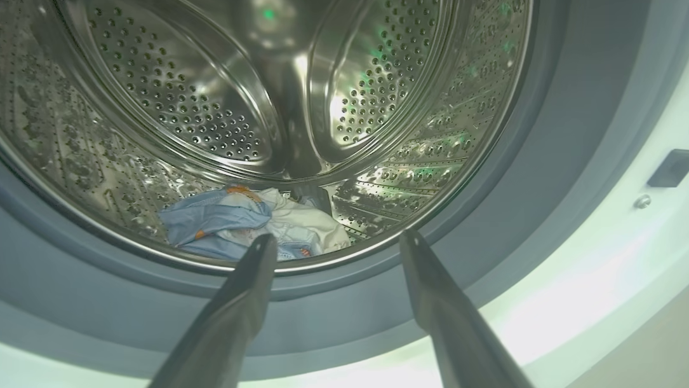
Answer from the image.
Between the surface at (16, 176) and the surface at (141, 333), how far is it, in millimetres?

approx 108 millimetres

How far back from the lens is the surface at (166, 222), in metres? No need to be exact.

0.33 metres from the camera.

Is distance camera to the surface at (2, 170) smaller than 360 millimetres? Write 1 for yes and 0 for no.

1

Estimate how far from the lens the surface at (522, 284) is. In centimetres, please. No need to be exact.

Its depth is about 19 centimetres.

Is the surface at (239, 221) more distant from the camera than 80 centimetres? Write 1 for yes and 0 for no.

0

